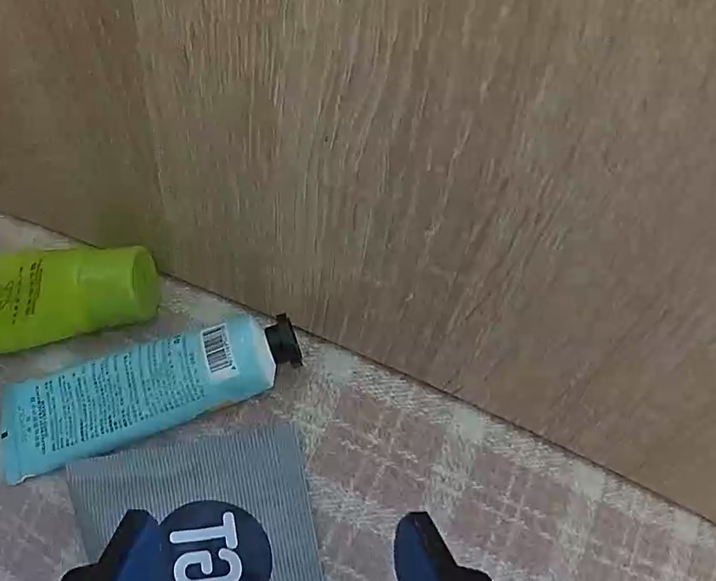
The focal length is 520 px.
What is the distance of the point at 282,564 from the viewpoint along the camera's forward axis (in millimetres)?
123

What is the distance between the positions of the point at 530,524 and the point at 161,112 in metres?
0.151

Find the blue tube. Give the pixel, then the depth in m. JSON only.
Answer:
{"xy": [138, 397], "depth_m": 0.135}

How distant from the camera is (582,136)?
9.1 centimetres

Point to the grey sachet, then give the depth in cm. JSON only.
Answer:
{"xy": [207, 548], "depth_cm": 12.4}

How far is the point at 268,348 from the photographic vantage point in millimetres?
148

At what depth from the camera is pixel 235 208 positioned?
0.139 m

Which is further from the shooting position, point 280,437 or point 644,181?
point 280,437

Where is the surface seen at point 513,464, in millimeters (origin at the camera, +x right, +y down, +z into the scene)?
(47, 49, 143)

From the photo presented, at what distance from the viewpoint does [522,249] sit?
115mm

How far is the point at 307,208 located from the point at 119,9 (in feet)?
0.228

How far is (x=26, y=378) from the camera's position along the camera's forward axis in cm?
14.6

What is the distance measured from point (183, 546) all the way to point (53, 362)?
76mm

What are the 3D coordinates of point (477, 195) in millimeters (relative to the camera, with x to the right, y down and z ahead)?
(26, -21, 110)

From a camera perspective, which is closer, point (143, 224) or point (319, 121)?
point (319, 121)

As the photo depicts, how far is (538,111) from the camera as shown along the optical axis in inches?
3.61

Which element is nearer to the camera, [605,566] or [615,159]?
[615,159]

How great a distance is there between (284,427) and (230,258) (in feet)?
0.173

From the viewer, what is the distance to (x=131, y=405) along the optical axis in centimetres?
13.5
